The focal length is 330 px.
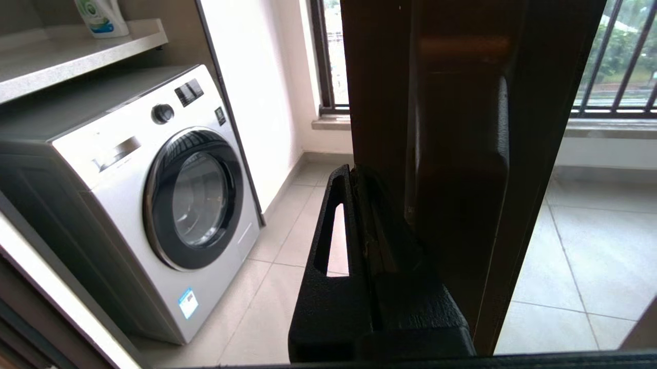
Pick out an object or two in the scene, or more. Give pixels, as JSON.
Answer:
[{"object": "dark bar handle", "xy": [461, 169]}]

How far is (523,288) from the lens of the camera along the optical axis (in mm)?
1163
